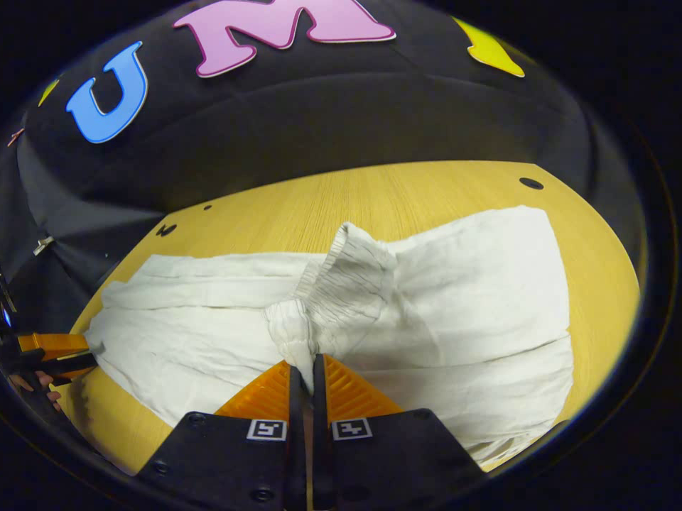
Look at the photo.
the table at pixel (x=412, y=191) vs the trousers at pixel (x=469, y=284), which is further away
The table sits farther back.
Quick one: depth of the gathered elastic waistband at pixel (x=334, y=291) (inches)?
The gathered elastic waistband at pixel (x=334, y=291) sits about 7.3 inches away.
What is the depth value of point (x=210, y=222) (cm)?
About 44.8 centimetres.
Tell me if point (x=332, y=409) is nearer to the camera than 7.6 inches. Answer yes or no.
yes
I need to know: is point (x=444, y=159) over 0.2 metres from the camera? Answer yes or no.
yes
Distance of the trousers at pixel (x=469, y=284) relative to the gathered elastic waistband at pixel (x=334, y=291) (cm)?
Estimated: 11.8 centimetres.
